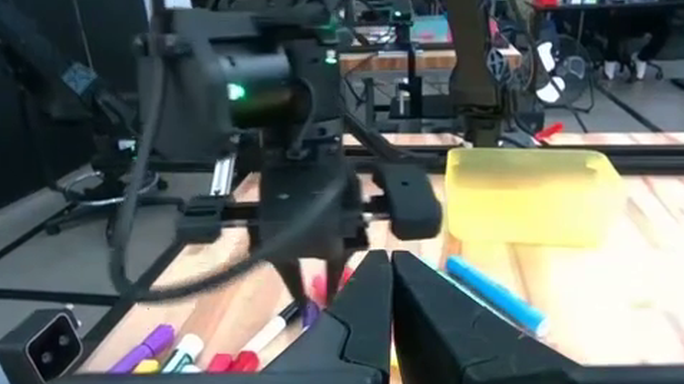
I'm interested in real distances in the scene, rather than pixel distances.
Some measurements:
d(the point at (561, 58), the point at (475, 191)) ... 3.485 meters
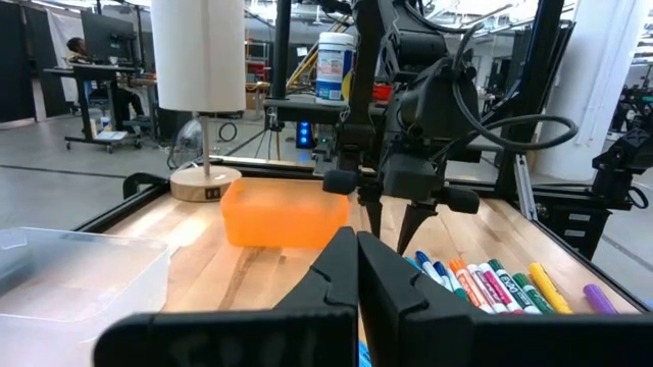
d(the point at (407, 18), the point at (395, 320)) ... 0.365 meters
